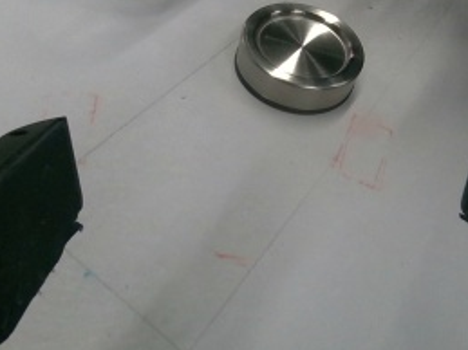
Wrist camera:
> Edge to edge, how wide is the round steel lid (cm)? Just the number.
6.6
